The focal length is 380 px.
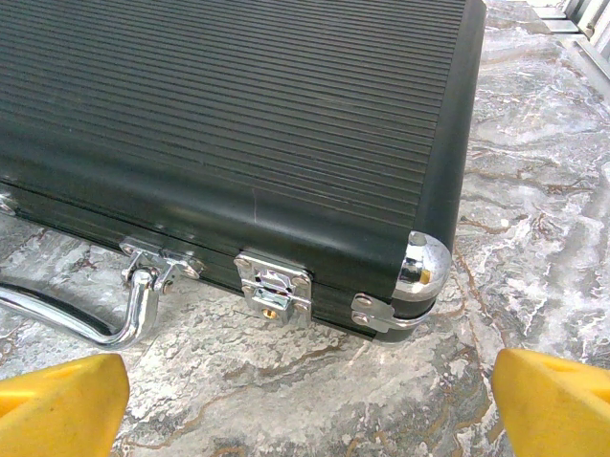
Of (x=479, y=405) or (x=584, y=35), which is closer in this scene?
(x=479, y=405)

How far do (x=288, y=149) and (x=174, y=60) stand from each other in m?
0.082

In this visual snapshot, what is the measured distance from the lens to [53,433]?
2.73 inches

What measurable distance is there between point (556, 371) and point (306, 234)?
7.0 cm

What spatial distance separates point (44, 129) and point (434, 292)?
0.153 m

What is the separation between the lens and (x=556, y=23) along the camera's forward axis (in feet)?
1.214

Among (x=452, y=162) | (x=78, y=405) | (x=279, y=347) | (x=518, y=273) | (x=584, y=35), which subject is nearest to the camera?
(x=78, y=405)

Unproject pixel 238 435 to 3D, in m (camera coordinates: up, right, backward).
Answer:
(-0.076, -0.024, -0.136)

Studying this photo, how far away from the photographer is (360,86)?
159 mm

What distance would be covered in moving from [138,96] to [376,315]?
12.9cm

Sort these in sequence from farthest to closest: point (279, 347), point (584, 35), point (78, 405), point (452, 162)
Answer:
point (584, 35) > point (279, 347) > point (452, 162) > point (78, 405)

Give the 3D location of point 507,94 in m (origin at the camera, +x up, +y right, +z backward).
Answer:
(0.098, 0.146, -0.268)

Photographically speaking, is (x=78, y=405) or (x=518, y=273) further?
(x=518, y=273)

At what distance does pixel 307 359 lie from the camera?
153 mm

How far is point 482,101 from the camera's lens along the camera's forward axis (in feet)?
0.862

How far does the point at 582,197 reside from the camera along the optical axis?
8.17 inches

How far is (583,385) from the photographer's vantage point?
70 mm

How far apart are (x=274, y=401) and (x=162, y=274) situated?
2.57 inches

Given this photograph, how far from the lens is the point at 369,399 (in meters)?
0.144

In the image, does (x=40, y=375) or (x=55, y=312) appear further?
(x=55, y=312)

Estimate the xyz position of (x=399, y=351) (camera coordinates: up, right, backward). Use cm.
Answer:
(-5.1, 3.9, -15.5)

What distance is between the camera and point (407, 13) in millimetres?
200

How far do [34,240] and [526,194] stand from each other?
26.4cm
